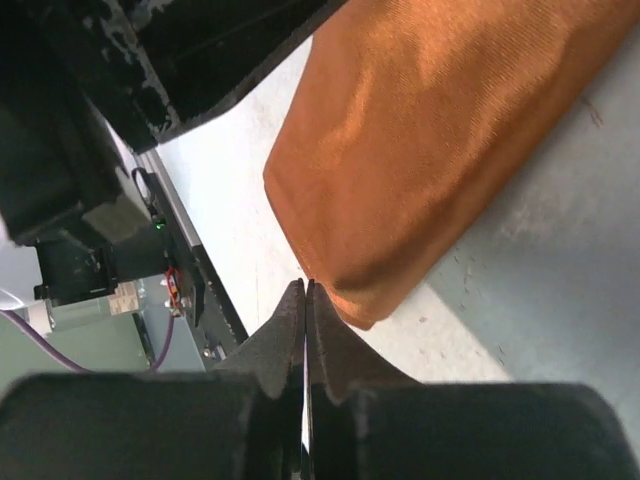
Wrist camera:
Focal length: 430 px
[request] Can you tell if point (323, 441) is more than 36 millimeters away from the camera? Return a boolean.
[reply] True
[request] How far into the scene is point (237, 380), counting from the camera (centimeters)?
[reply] 3.3 centimeters
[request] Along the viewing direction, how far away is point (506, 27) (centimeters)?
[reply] 9.2 centimeters
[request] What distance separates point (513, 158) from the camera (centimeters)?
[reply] 10.4 centimeters
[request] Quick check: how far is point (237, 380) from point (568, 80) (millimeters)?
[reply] 92 millimeters
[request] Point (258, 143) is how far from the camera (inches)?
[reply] 9.7 inches
